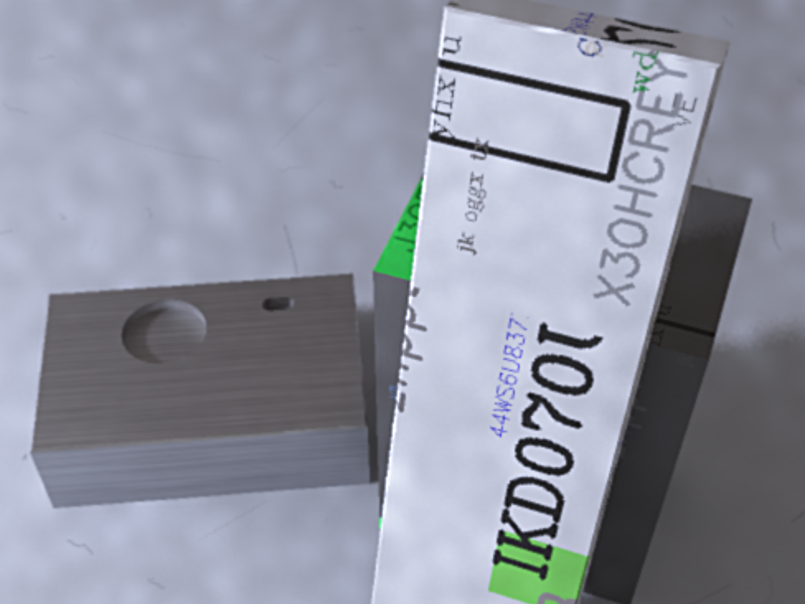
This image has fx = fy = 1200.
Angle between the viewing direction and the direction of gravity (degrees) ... 42
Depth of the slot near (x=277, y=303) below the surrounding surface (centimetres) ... 0.3
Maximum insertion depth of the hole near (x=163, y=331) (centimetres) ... 0.3
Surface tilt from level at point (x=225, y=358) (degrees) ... 0
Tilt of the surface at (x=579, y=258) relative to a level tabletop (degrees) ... 73
